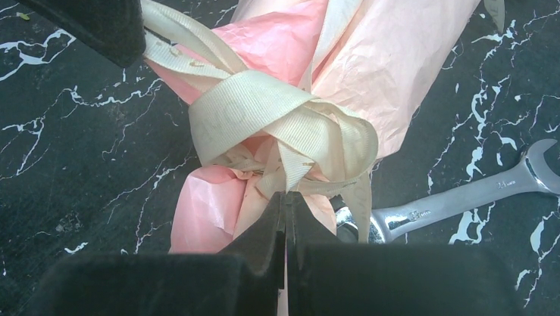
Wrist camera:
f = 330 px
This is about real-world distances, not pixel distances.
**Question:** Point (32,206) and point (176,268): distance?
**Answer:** 22.4 cm

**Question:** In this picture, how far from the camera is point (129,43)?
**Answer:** 11.6 cm

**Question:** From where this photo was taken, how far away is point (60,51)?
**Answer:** 24.1 cm

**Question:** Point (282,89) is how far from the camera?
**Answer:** 14.3 cm

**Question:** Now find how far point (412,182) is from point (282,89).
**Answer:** 14.9 cm

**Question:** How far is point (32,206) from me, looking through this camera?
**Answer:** 20.5 cm

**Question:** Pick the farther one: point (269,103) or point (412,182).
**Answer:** Point (412,182)

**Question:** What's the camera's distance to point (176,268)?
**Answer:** 3.3 cm

